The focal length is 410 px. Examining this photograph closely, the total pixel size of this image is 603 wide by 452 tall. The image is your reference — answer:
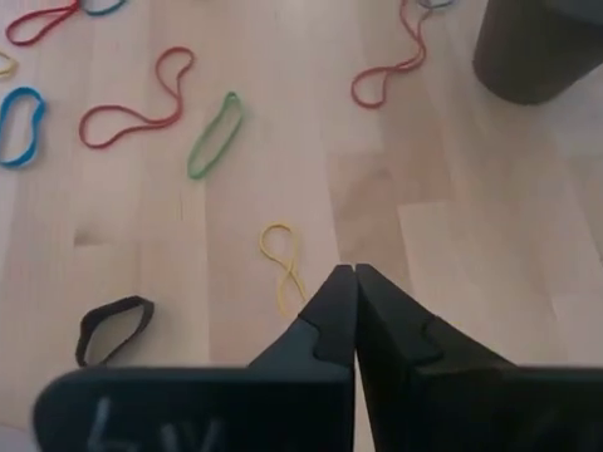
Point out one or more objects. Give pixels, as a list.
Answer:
- black band [113, 330]
- yellow band [288, 265]

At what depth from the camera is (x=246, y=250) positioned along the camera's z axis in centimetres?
29.0

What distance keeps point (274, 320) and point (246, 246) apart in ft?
0.183

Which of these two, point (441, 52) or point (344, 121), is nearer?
point (344, 121)

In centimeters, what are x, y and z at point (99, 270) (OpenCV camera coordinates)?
(-14.0, 3.1, 28.3)

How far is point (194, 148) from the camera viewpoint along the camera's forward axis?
1.049 ft

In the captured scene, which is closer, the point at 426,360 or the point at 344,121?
the point at 426,360

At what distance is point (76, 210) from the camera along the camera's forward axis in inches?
11.77

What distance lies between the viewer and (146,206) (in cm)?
30.1

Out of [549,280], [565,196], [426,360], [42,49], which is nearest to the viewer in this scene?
[426,360]

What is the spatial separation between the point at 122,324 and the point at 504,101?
34.4 cm

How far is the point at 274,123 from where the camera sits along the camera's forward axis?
12.97 inches

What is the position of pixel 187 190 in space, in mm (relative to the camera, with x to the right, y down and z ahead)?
(-85, -27, 307)

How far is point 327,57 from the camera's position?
1.168 feet

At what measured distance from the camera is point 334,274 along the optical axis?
9.7 cm

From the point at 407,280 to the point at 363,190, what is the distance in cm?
7.5

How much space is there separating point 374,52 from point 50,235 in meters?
0.300

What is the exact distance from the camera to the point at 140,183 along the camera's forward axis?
308mm
